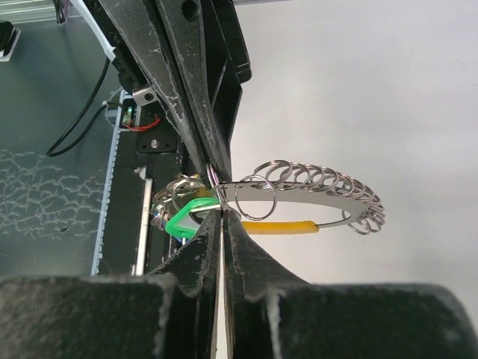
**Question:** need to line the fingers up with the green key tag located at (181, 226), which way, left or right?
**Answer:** Going by the photo, left.

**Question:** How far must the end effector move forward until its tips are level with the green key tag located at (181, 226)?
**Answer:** About 1.5 cm.

